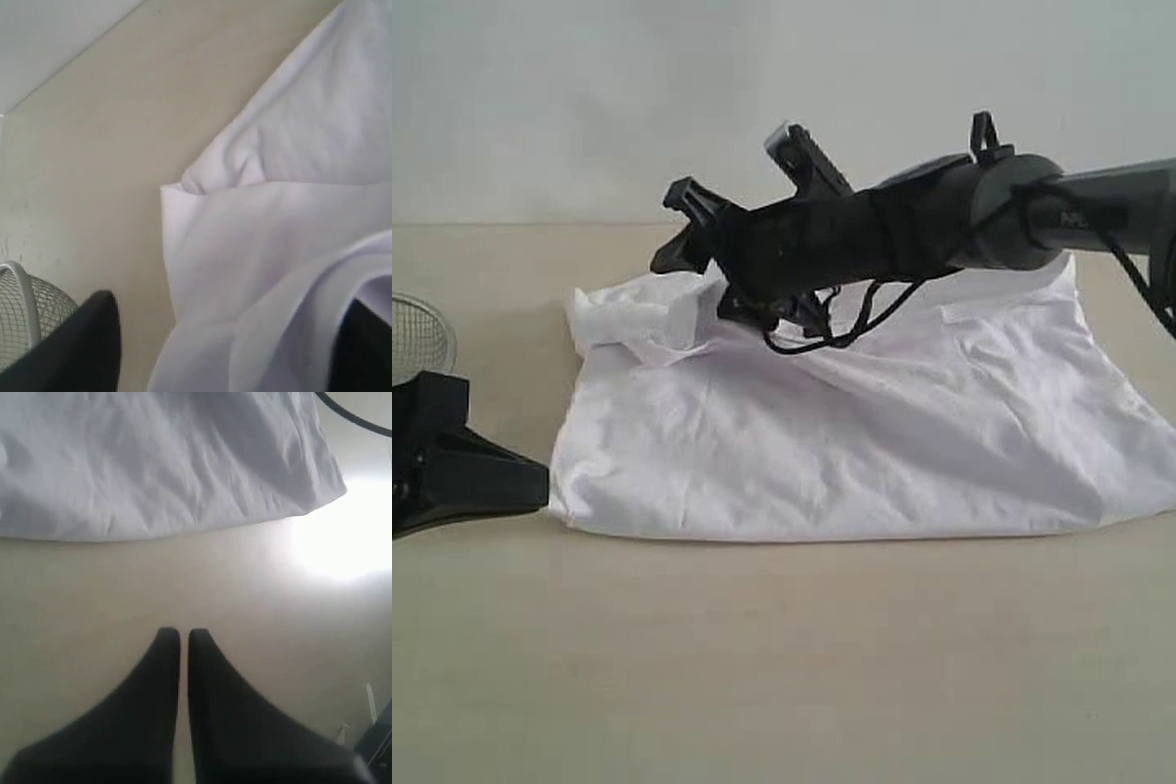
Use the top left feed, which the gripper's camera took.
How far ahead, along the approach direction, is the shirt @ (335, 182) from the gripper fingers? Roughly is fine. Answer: 0.07m ahead.
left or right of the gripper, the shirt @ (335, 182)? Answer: Easy: right.
